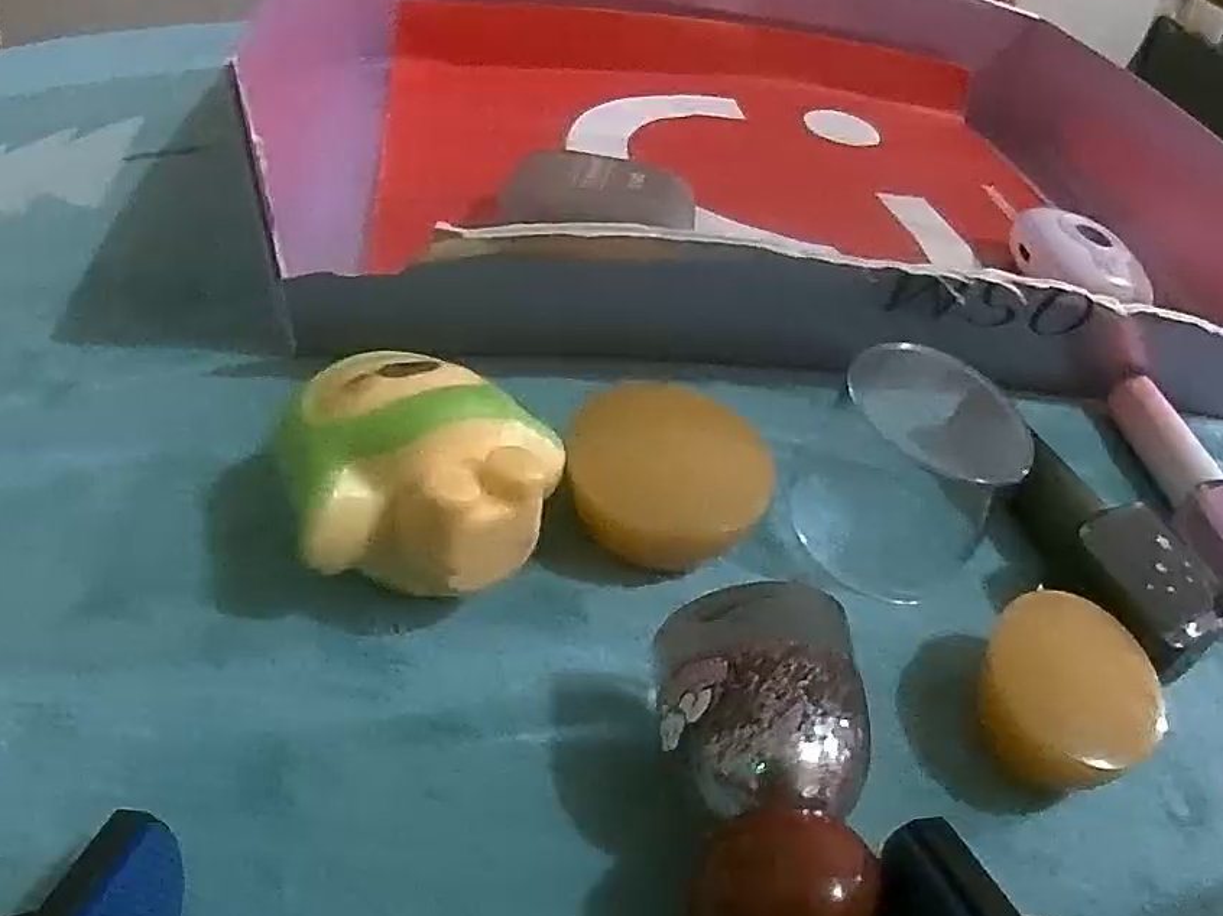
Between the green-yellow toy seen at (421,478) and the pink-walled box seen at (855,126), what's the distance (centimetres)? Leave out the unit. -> 29.5
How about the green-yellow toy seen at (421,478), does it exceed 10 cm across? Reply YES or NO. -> NO
